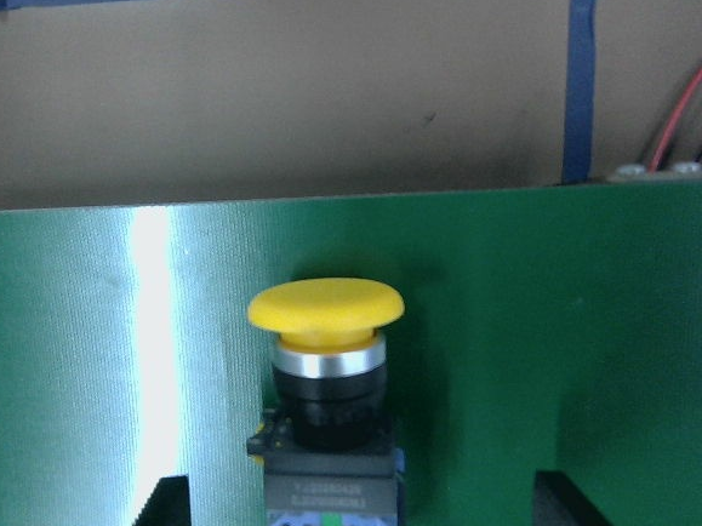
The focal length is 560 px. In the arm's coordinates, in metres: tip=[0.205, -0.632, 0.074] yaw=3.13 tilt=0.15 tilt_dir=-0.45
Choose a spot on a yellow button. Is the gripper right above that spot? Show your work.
Yellow button: pixel (326, 314)
Where the gripper would land: (357, 486)
Offset right in the picture ≈ -0.006 m
Offset up in the picture ≈ 0.051 m
Picture right, in the arm's axes = (cos(yaw), sin(yaw)) = (cos(3.13), sin(3.13)) = (-1.000, 0.012)
Picture up, in the arm's axes = (-sin(yaw), cos(yaw)) = (-0.012, -1.000)
Move = offset right * picture right + offset up * picture up = -0.006 * (-1.000, 0.012) + 0.051 * (-0.012, -1.000) = (0.005, -0.051) m
Goal = tip + move = (0.205, -0.632) + (0.005, -0.051) = (0.210, -0.683) m
Length of the move = sqrt(0.005^2 + (-0.051)^2) = 0.051 m
Lined up (within 0.02 m)? 0.051 >= 0.02, so no
